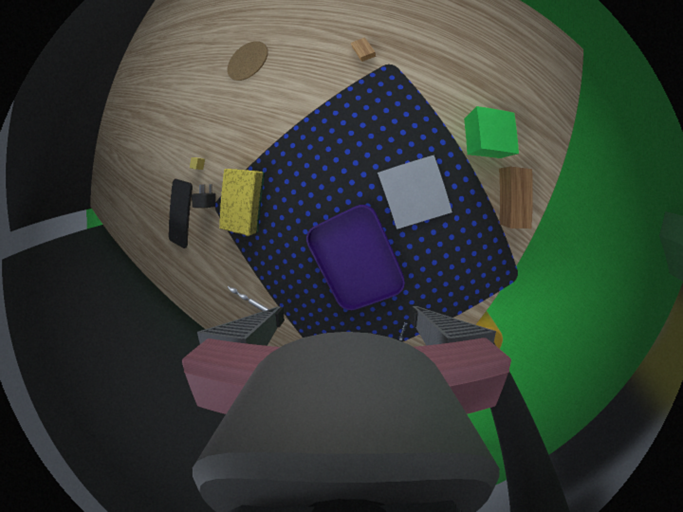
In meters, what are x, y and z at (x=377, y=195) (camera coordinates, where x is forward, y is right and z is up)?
(0.338, 0.055, 0.093)

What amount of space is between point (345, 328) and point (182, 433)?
1.626 feet

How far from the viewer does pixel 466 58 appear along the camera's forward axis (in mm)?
232

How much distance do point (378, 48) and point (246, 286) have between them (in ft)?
1.71

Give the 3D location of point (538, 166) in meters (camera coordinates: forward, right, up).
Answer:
(0.257, 0.333, 0.152)

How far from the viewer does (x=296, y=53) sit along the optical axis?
28.8cm

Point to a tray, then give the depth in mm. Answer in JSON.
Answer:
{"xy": [356, 258], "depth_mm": 370}

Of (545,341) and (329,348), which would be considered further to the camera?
(545,341)

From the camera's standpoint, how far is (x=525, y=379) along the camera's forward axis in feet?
4.07

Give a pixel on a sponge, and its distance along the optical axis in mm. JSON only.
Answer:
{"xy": [241, 201], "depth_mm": 356}

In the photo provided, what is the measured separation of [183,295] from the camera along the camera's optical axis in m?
0.51

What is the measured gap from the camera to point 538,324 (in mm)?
1111

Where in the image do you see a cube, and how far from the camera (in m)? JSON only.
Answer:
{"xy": [490, 133], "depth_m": 0.221}

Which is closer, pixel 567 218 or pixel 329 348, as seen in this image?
pixel 329 348

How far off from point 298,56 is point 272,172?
0.23 meters

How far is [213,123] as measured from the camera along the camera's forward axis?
357 mm

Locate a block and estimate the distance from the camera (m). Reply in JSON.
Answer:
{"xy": [516, 197], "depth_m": 0.252}

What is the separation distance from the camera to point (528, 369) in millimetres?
1210

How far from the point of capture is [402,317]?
0.39 meters

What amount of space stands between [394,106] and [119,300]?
97.3 cm

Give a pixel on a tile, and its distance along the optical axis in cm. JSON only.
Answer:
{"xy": [415, 192], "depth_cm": 31.8}

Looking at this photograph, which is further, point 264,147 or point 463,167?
point 264,147

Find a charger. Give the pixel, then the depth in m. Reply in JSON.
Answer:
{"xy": [204, 198], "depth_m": 0.367}
